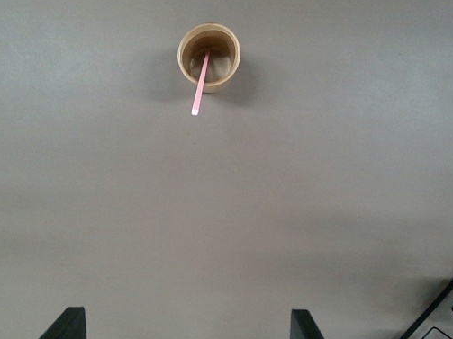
Q: Point the gripper at the cup at (207, 36): going by the camera picture, up or down?
A: up
Q: how much left or right till im lined up with the cup at (207, 36)
Give it in m.
A: right: 0.004 m
Q: How far forward until the jaws are level with the cup at (207, 36) in m?
A: about 0.353 m
